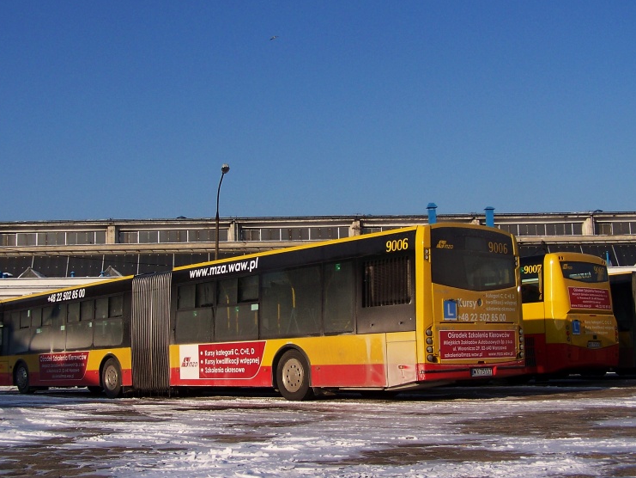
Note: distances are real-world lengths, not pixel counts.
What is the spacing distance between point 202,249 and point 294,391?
40.9 m

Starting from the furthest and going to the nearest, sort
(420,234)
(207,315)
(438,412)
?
(207,315)
(420,234)
(438,412)

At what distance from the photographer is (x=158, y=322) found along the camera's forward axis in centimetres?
2090

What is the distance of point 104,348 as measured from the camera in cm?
2288

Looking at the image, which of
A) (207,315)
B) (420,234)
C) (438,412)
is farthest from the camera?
(207,315)

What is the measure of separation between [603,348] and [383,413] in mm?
10039

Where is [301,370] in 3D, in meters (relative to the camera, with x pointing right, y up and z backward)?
(-0.32, -2.59, -16.82)

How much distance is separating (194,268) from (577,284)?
9.34 m

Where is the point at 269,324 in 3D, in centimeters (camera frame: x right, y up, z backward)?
(-100, -177, -1766)

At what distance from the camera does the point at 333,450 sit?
8.48 m

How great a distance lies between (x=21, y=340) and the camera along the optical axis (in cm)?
2685

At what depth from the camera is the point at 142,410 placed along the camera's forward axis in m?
15.6

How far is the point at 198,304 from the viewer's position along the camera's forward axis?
1984 cm

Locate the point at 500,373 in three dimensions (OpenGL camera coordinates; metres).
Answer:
(3.35, -2.46, -15.66)

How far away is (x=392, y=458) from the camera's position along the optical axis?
7739 millimetres

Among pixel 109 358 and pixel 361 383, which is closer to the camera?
pixel 361 383

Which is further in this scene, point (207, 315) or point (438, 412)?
point (207, 315)

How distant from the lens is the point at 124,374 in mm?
21854

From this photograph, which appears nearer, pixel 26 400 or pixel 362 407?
pixel 362 407

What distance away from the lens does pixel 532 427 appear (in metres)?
9.92

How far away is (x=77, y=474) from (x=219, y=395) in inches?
544

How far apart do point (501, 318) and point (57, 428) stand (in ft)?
27.1

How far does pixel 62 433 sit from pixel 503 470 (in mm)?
6531
